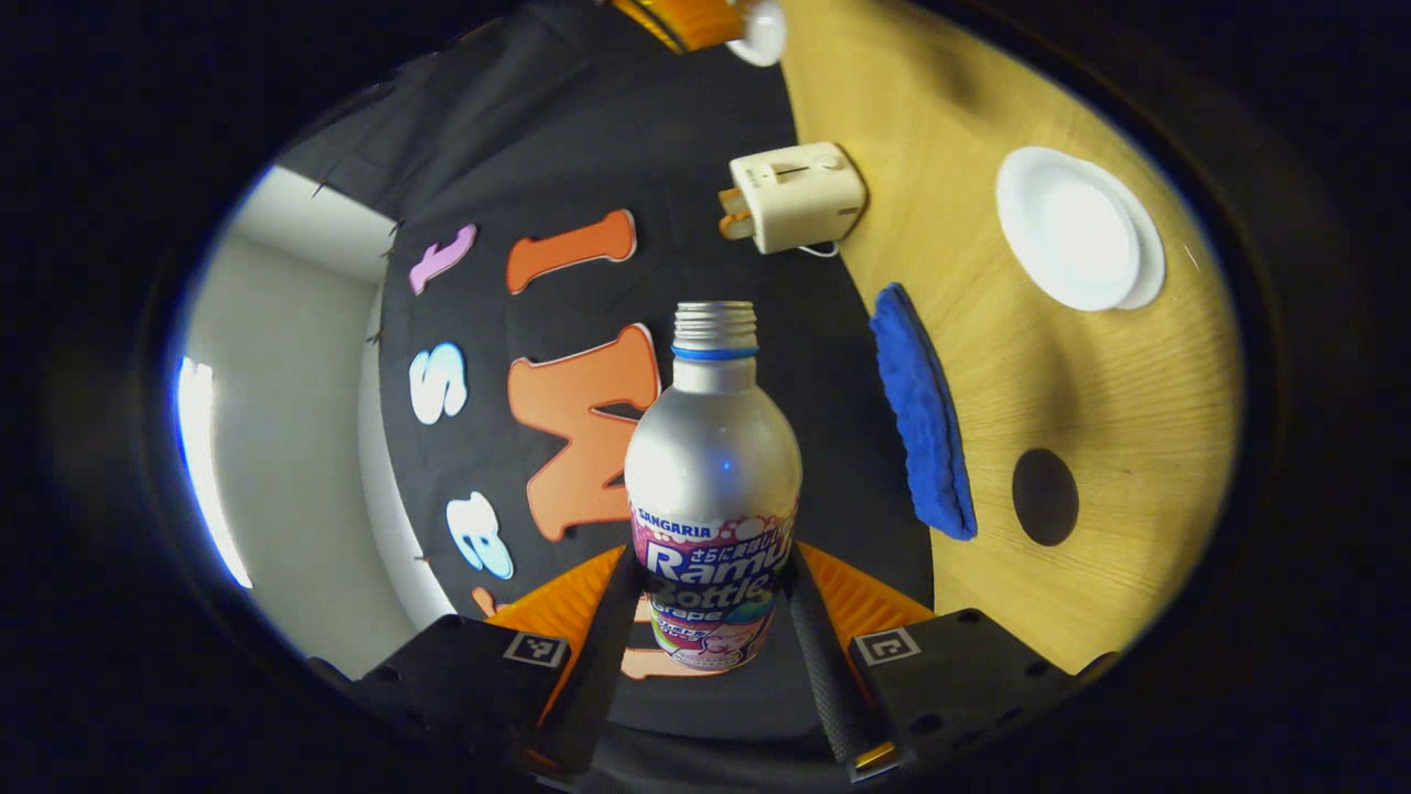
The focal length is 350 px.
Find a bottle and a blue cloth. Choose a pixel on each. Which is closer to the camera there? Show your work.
Bottle: pixel (712, 472), depth ≈ 9.4 cm
Blue cloth: pixel (913, 378), depth ≈ 38.4 cm
Compare the depths: 9.4 < 38.4
Closer to the camera: bottle
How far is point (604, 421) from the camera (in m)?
0.549
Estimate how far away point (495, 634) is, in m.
0.060
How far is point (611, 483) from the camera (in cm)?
53.0
